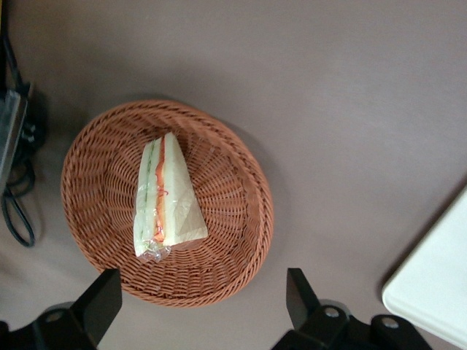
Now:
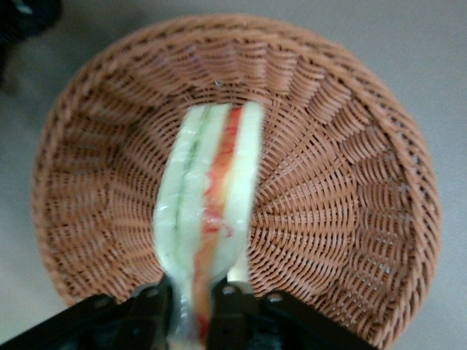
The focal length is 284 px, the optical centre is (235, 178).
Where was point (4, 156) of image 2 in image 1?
[51, 216]
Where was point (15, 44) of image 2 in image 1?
[33, 154]
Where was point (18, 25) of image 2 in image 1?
[31, 147]
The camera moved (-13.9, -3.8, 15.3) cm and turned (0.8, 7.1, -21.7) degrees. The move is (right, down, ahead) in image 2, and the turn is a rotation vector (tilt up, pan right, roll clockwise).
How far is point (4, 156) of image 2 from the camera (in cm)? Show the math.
Match in image 1: (51, 216)
Lens distortion: small
With the camera's turn undone = (51, 216) rotated by (-0.8, -7.1, 21.7) degrees = (-5, 139)
Disparity in y = 139 − 156 = -17 px
Pixels from centre = 139 − 178 = -39 px
Depth = (focal length × move down − pixels from centre × move ahead) ÷ disparity = (284 × (-3.8) − (-39) × 15.3) ÷ (-17) = (-1079.2 − (-596.7)) ÷ (-17) = -482.5 ÷ (-17) = 28.4 cm
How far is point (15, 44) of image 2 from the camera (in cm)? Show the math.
Match in image 1: (33, 154)
Lens distortion: small
With the camera's turn undone = (33, 154) rotated by (-0.8, -7.1, 21.7) degrees = (2, 69)
Disparity in y = 69 − 44 = 25 px
Pixels from centre = 69 − 178 = -109 px
Depth = (focal length × move down − pixels from centre × move ahead) ÷ disparity = (284 × (-3.8) − (-109) × 15.3) ÷ 25 = (-1079.2 − (-1667.7)) ÷ 25 = 588.5 ÷ 25 = 23.5 cm
